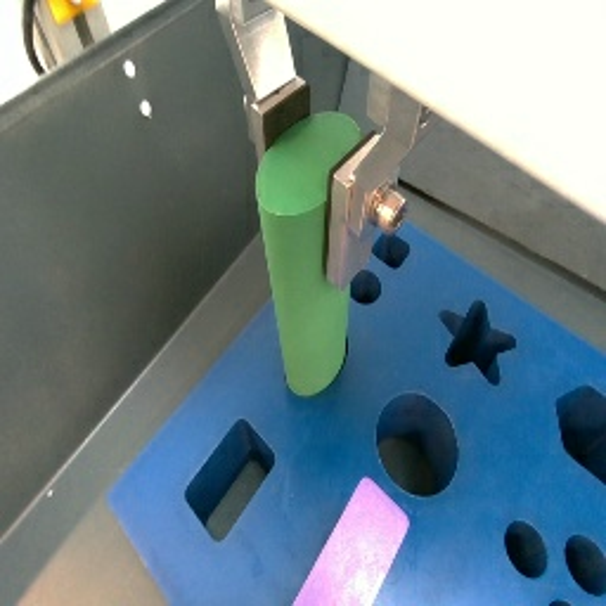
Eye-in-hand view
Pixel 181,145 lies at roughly 27cm from the camera.
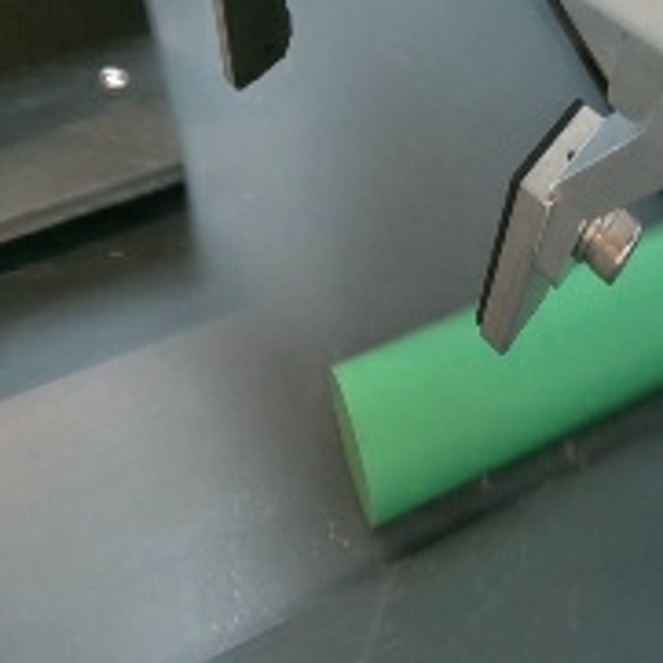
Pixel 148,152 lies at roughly 25cm from the camera.
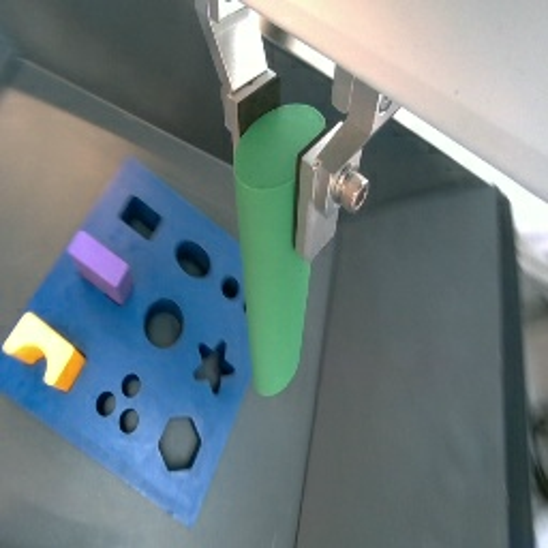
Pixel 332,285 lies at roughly 50cm from the camera.
